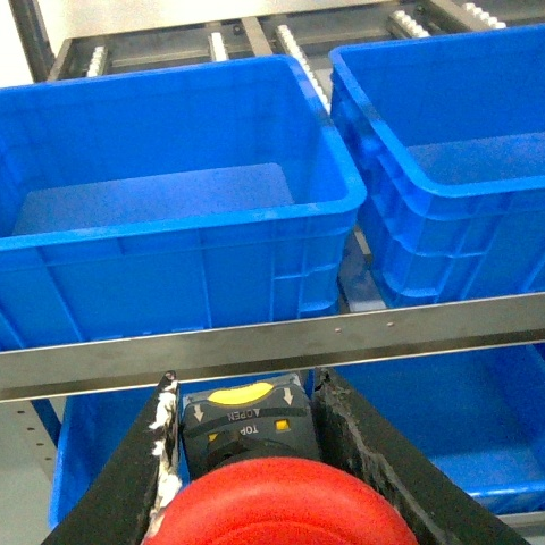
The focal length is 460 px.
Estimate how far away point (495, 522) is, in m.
0.062
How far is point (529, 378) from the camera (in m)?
0.863
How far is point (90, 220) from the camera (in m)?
0.637
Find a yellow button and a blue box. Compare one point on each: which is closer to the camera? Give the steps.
Yellow button: pixel (237, 396), depth ≈ 9.7 cm
Blue box: pixel (177, 199), depth ≈ 65.0 cm
Depths: 9.7 < 65.0
Closer to the camera: yellow button
